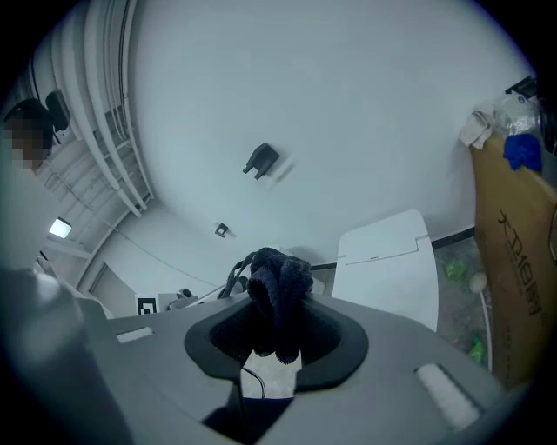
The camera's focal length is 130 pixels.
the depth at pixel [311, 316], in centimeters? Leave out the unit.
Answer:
7.5
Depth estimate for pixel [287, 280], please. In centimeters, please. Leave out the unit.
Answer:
9.2
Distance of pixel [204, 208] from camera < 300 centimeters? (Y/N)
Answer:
Y
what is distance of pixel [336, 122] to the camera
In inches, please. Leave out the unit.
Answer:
15.4
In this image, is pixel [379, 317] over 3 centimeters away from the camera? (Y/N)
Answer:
Y
